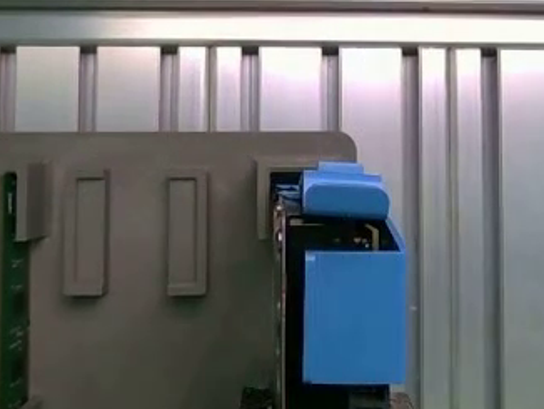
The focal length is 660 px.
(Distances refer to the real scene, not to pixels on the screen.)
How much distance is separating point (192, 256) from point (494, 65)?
17.5cm

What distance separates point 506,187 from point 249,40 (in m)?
0.146

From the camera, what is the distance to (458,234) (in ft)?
1.067

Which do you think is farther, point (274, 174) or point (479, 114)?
point (479, 114)

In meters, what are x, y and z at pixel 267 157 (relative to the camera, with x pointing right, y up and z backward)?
(-0.002, 0.022, -0.307)

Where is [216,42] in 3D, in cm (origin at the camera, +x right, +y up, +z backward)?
(-2.7, 7.9, -31.8)

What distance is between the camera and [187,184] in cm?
30.6

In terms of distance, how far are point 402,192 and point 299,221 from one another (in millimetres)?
199

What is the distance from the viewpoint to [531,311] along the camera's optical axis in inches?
12.92

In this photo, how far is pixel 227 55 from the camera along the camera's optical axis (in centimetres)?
31.8

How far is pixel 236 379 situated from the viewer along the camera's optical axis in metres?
0.319

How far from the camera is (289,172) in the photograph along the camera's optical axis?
0.974 ft

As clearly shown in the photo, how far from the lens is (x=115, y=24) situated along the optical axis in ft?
1.035

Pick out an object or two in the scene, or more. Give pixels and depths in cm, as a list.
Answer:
- green memory stick (14,309): 30.1 cm

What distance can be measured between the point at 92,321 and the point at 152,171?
0.075 m

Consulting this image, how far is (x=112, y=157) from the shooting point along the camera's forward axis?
1.017 feet
